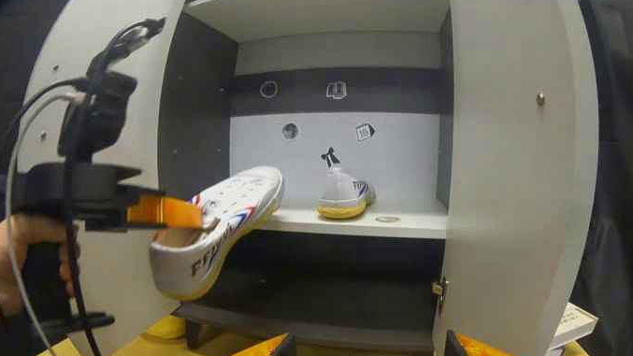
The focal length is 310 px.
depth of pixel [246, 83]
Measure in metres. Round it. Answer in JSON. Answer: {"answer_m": 0.68}
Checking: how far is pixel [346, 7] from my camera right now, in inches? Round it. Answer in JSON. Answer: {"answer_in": 19}
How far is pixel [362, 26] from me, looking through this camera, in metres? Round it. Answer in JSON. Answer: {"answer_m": 0.57}
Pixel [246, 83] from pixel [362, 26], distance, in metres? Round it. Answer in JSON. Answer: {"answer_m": 0.30}
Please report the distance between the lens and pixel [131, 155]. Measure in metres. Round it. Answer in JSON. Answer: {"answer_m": 0.39}
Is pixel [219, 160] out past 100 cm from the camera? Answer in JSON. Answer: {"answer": false}
